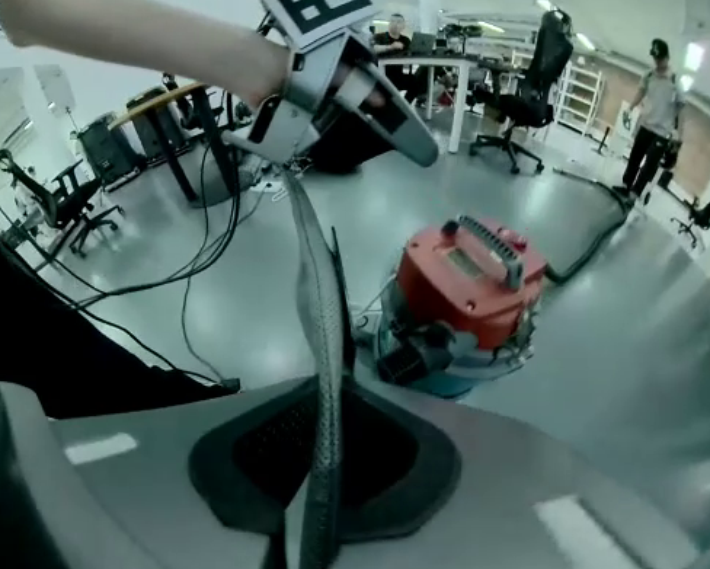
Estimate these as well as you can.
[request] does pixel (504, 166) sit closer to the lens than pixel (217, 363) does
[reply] No
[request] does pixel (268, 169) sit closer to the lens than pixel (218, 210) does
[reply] No
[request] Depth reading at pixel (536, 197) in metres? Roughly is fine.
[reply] 1.2
